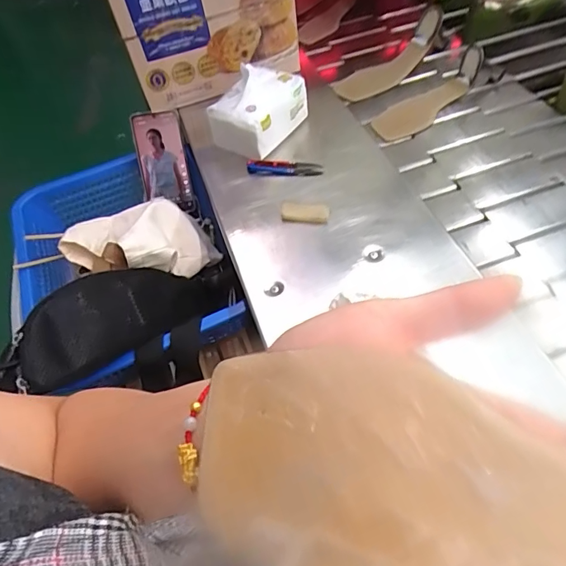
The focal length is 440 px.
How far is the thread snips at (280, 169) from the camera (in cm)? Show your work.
Edge pixels: (246, 167), (323, 169)
Physical size ≈ 10.8 cm
Size in pixels = sqrt((323 - 246)^2 + (169 - 167)^2) = 77 px
Distance = focal length * physical size / size in pixels = 440 * 10.8 / 77 = 61.7 cm
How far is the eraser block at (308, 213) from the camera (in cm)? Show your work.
Edge pixels: (280, 211), (329, 214)
Physical size ≈ 6.2 cm
Size in pixels = sqrt((329 - 280)^2 + (214 - 211)^2) = 49 px
Distance = focal length * physical size / size in pixels = 440 * 6.2 / 49 = 55.7 cm
